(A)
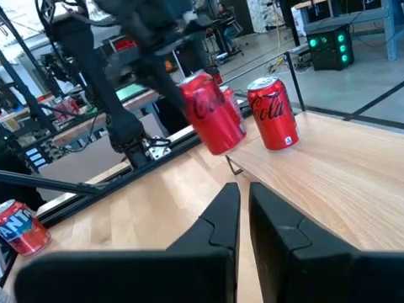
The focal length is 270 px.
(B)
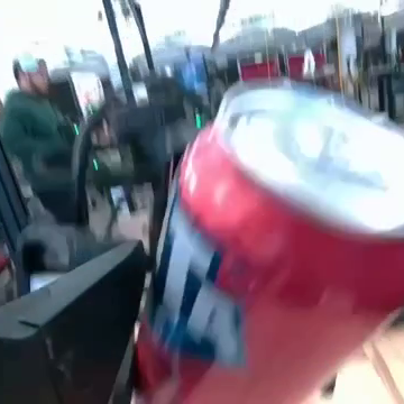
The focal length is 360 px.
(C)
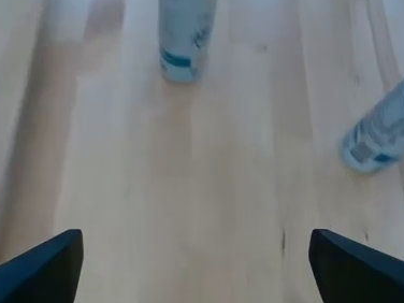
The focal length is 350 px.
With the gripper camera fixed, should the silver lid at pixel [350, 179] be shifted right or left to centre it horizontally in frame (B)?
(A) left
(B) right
A
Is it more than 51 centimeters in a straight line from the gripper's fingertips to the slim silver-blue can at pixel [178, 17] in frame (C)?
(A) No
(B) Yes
A
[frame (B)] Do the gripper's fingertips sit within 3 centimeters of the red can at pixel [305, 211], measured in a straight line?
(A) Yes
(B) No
B
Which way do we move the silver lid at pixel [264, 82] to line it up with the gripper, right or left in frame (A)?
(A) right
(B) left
B
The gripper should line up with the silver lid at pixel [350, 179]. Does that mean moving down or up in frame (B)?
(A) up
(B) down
A
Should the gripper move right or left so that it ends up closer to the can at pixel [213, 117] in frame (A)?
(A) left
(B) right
A
